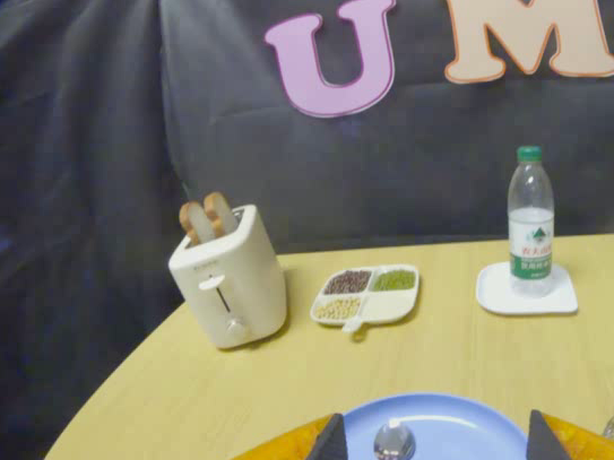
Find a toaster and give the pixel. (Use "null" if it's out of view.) (230, 278)
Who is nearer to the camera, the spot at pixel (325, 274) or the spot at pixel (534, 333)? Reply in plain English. the spot at pixel (534, 333)
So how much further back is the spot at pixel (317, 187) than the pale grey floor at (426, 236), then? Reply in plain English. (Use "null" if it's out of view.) null
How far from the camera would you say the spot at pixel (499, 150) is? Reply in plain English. I'd say 61.9 cm.
